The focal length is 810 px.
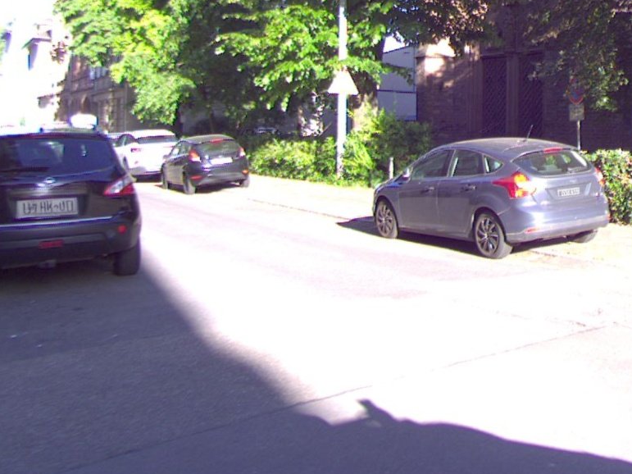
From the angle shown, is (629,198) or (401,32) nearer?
(629,198)

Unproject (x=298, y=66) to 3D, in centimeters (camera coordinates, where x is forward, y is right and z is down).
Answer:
(2291, -46, -454)

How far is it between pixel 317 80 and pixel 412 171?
12.6m

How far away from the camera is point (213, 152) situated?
2243cm

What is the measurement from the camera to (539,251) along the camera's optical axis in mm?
10429

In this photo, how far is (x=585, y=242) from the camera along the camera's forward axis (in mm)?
10661

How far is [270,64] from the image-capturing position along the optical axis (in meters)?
24.8

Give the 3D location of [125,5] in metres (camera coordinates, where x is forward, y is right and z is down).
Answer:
(36.60, -8.10, -9.63)

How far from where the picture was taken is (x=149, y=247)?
37.6ft

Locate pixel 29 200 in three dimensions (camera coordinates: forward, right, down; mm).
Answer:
(8431, -2629, -368)

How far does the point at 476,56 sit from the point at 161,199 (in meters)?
21.4

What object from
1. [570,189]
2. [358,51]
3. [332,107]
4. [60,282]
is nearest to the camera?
[60,282]

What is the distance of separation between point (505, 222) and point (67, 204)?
16.2 feet

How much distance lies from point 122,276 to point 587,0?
10963mm

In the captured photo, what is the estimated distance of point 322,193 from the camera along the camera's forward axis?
68.3ft

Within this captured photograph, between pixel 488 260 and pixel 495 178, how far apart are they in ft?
3.56

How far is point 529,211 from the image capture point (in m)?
9.77

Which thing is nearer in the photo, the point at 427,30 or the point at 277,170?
the point at 427,30

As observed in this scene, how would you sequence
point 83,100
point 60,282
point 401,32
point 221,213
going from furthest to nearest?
point 83,100 → point 401,32 → point 221,213 → point 60,282

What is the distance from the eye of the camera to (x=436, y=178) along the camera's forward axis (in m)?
11.4

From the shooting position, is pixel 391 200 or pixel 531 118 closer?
pixel 391 200

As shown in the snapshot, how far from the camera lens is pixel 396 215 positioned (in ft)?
40.7

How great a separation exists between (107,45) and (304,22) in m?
22.6
